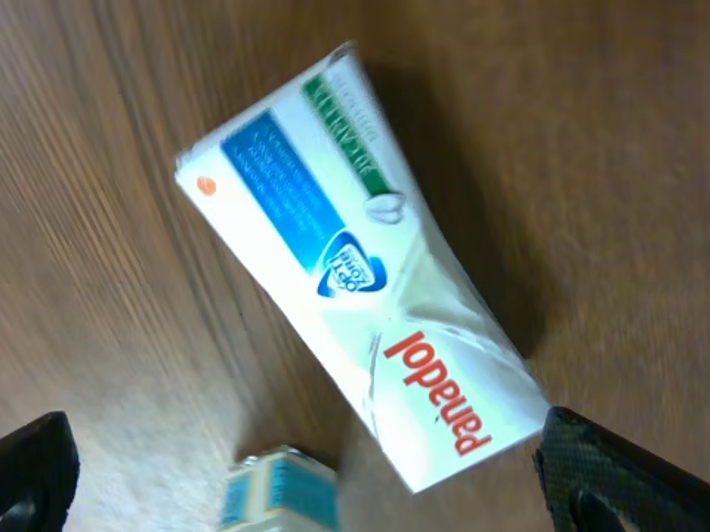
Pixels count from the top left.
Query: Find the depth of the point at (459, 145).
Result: 14.9 cm
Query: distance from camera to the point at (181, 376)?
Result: 16.4 cm
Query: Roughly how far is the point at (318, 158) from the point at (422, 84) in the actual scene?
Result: 4.8 cm
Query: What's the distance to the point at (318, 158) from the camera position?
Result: 11.3 cm
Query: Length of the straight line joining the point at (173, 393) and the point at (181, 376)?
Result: 0.8 cm
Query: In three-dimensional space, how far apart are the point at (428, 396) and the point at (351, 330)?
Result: 3.1 cm
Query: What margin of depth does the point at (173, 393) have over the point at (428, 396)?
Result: 2.7 cm
